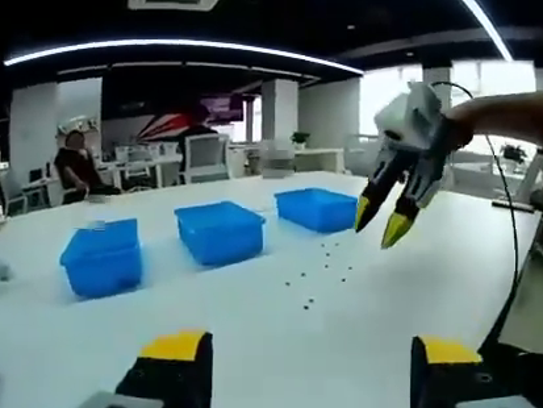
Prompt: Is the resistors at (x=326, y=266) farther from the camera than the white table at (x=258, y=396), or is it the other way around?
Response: The resistors

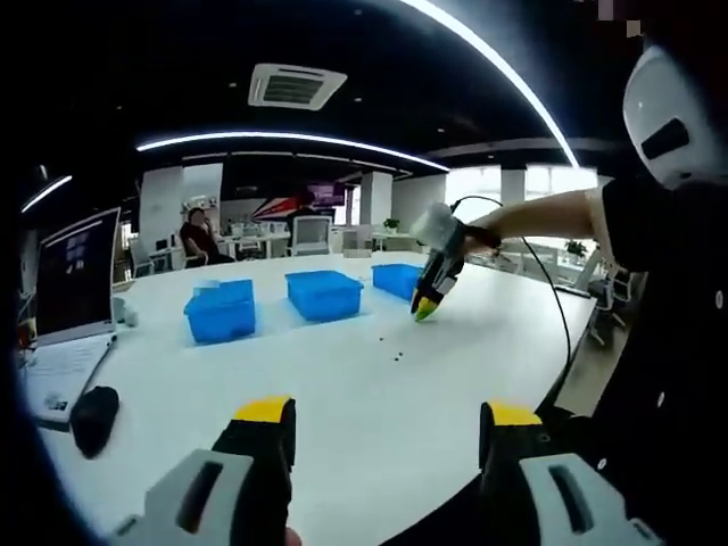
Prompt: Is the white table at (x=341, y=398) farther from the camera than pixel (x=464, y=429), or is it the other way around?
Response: The white table at (x=341, y=398)

